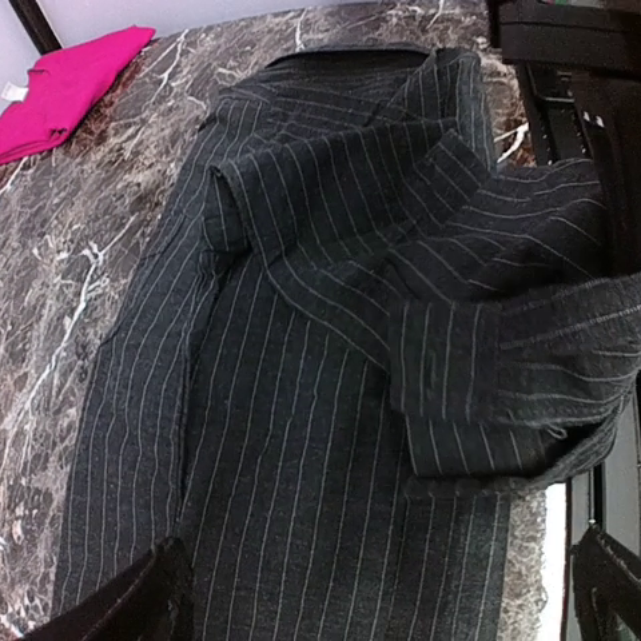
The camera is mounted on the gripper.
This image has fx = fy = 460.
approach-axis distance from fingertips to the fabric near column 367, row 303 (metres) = 0.155
